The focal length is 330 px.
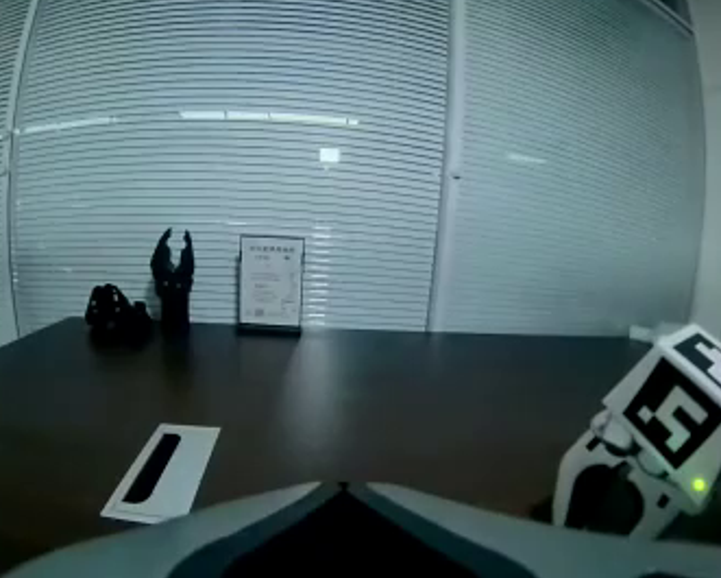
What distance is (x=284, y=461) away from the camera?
1.079 ft

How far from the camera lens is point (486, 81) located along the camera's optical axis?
0.883 meters

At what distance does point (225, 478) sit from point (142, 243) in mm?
736

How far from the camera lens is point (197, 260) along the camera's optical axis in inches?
31.95

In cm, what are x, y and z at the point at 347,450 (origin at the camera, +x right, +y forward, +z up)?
(-1.4, 36.3, -19.2)

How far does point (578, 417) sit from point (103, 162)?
122.1cm

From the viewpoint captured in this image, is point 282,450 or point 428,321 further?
point 428,321

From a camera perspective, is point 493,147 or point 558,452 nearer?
point 558,452

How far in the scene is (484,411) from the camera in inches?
19.02

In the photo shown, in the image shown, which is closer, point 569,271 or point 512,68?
point 512,68

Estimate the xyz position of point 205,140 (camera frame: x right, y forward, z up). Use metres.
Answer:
(-0.395, 0.777, 0.394)

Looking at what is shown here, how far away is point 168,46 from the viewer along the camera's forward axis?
0.718 m

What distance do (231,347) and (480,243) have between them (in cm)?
73.3

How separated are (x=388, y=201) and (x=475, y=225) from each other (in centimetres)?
26.7

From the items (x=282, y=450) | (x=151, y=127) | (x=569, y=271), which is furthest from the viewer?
(x=569, y=271)

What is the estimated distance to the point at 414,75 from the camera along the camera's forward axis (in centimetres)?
85.0

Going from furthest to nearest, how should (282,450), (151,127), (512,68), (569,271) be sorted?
1. (569,271)
2. (512,68)
3. (151,127)
4. (282,450)

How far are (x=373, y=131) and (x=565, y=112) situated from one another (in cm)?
65.3

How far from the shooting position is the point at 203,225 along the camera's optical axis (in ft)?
2.643

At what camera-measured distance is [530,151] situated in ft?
3.054

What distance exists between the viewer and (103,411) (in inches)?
14.26

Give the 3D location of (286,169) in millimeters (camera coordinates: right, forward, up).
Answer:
(-189, 826, 314)

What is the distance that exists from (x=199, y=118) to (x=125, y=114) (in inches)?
8.49
